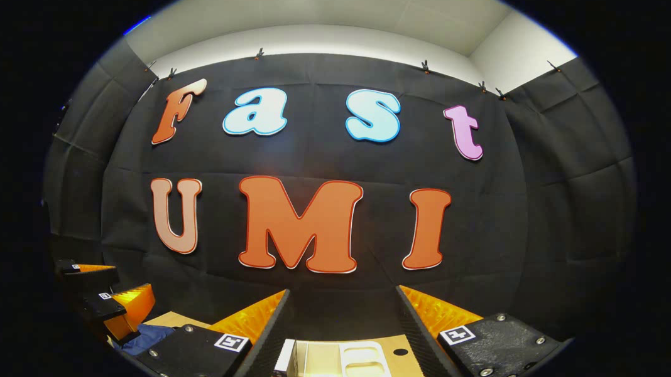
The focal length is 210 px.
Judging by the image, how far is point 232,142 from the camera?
0.564 m

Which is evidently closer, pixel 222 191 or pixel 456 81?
pixel 222 191

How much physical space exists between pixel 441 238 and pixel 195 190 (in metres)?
0.782

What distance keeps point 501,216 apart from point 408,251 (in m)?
0.452

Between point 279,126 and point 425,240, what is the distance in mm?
578

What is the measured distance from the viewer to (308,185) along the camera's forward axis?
546 millimetres

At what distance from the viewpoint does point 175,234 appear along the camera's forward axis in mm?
522

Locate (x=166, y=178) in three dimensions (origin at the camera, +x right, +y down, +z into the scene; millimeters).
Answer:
(-581, -67, 542)

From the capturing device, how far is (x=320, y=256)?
0.525m

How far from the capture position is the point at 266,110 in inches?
23.48

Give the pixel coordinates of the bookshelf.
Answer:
(365, 373)

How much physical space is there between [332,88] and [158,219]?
79.3 cm

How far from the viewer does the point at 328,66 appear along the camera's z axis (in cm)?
66.4

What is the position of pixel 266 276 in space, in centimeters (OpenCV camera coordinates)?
(-19.7, 27.9, 51.7)

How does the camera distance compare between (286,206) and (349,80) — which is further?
(349,80)

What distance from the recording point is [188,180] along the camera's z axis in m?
0.540

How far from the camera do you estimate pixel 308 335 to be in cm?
50.6
